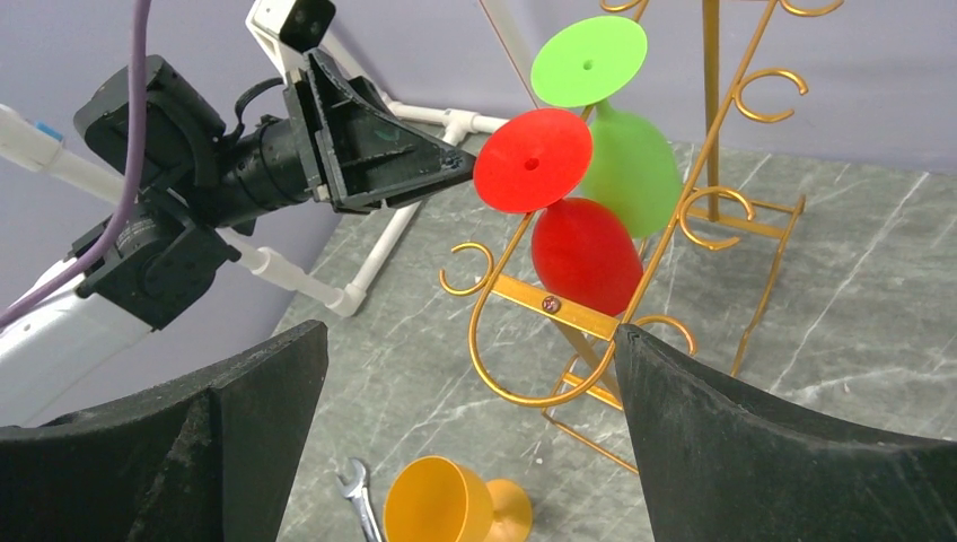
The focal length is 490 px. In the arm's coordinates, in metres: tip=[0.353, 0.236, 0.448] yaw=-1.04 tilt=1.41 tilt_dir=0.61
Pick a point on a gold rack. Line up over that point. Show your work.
Gold rack: at (579, 321)
Going straight down, the gripper lands at: (667, 485)
Offset right in the image ≈ 0.009 m, after correcting for the viewing angle (in raw pixels, the point is left of the landing spot)
Offset up in the image ≈ 0.042 m
Image right, in the arm's axes = (cos(yaw), sin(yaw)) = (cos(-1.04), sin(-1.04)) = (0.506, -0.862)
Image up, in the arm's axes = (-sin(yaw), cos(yaw)) = (0.862, 0.506)
Move = offset right · image right + offset up · image up = 0.009 · (0.506, -0.862) + 0.042 · (0.862, 0.506) = (0.041, 0.013) m
Target = tip + move = (0.353, 0.236) + (0.041, 0.013) = (0.394, 0.249) m
Length of the move = √(0.041² + 0.013²) = 0.043 m
Lined up before moving (within 0.02 m)? 0.043 ≥ 0.02, so no
